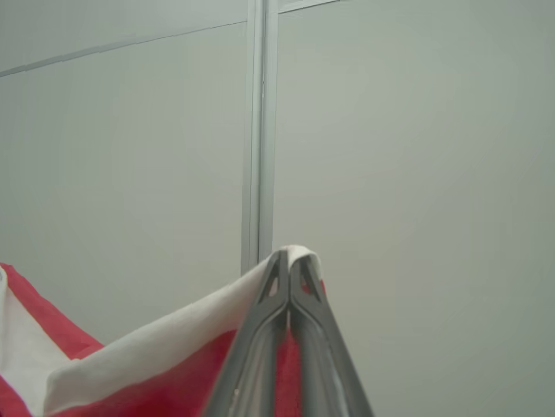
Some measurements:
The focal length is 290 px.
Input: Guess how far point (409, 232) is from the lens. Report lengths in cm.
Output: 52.2
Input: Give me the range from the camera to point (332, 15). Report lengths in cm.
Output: 62.5
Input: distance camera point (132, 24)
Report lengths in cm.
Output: 78.2
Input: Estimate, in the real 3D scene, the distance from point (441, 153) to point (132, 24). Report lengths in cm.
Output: 82.3
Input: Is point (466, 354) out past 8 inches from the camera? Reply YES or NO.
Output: YES
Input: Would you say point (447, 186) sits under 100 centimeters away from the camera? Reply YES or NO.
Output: YES
